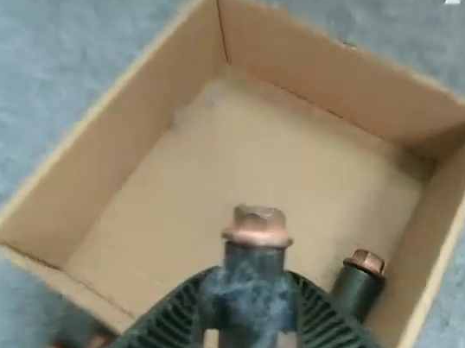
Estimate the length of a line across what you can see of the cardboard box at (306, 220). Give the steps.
Physical span: about 15.5 cm
Edges: (84, 118), (439, 281)
Apparent span = sqrt((439 - 84)^2 + (281 - 118)^2) = 391 px
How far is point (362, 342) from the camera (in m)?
0.091
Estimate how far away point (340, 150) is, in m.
0.223
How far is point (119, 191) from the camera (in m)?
0.205
